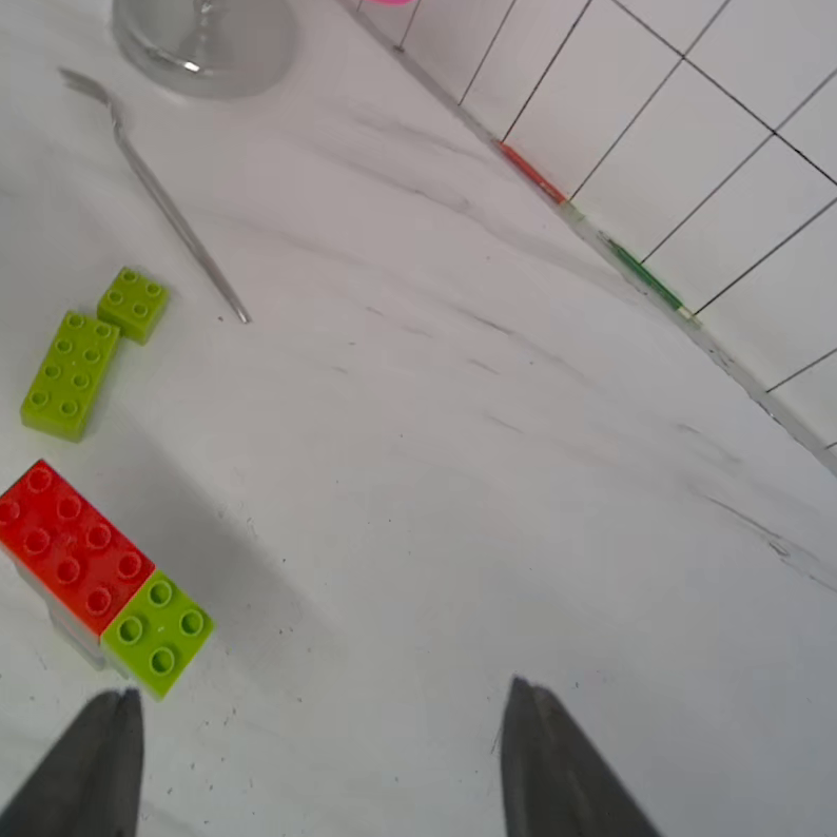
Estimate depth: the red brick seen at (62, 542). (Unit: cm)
27.6 cm, roughly.
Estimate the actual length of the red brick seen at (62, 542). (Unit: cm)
Approximately 6.3 cm.
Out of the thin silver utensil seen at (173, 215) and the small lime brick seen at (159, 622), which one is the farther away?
The thin silver utensil, it's more distant.
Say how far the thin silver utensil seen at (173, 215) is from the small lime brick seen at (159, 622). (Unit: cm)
Roughly 27.4 cm in a straight line.
